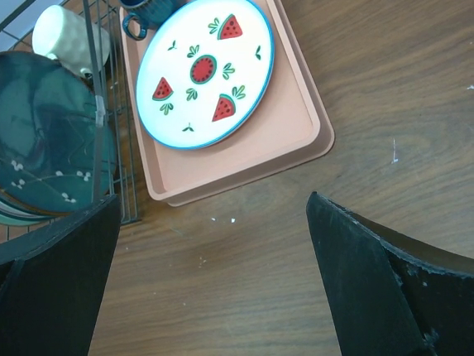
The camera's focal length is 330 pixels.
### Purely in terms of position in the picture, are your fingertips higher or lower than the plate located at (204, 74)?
lower

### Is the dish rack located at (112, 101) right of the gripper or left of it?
left

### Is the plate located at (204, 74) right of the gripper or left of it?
left

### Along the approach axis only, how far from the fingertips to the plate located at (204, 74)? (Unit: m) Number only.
0.269

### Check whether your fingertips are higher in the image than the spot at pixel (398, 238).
yes

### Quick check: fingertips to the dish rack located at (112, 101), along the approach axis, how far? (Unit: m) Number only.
0.342

